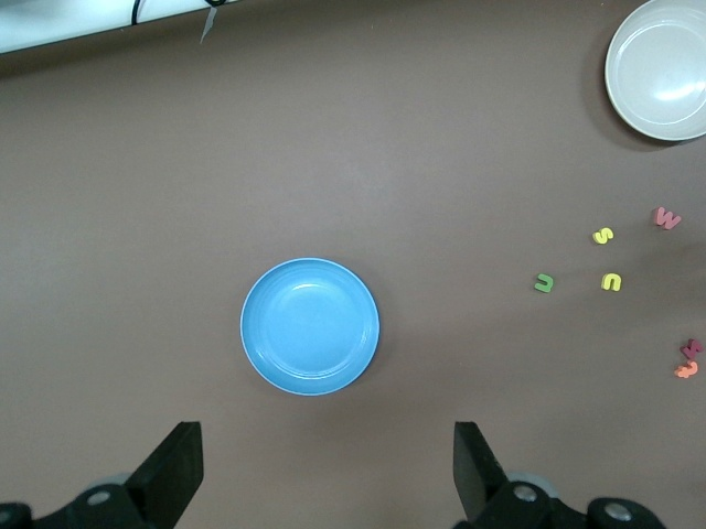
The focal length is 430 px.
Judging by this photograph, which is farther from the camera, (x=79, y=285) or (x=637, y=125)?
(x=79, y=285)

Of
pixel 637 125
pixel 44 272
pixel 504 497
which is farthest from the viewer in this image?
pixel 44 272

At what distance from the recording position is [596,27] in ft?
1.978

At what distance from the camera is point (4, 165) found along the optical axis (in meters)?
0.622

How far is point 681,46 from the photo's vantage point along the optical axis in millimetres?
598

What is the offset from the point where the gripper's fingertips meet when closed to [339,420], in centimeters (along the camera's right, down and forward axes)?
(-1.5, 16.4, 47.4)

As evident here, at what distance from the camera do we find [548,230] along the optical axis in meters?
0.620

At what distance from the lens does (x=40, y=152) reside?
621 millimetres

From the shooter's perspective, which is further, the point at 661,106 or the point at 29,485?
the point at 29,485

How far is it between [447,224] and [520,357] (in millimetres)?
225

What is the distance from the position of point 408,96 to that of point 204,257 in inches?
14.84

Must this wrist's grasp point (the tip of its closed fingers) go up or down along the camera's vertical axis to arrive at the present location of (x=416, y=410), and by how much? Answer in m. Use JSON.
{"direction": "down", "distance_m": 0.148}

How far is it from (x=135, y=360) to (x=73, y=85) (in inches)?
16.27

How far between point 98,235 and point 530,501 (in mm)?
683

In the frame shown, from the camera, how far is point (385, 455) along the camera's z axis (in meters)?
0.640

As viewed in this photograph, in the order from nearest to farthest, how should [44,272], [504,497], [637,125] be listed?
1. [504,497]
2. [637,125]
3. [44,272]

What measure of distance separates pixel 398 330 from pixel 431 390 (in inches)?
4.08

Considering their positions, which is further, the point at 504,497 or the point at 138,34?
the point at 138,34

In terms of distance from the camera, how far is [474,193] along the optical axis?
618 mm

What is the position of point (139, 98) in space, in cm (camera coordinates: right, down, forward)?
(-31.5, -24.8, 61.5)

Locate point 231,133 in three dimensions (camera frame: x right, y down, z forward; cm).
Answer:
(-18.1, -19.6, 61.7)

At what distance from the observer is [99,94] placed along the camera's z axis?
24.24 inches

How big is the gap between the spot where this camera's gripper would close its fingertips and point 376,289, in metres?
0.466

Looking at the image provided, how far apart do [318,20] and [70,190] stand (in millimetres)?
438

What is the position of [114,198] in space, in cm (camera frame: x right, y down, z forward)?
(-35.6, -10.4, 62.3)

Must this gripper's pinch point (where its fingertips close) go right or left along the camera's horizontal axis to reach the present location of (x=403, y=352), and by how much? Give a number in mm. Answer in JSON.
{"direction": "right", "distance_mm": 79}

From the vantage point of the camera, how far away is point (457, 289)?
0.626 meters
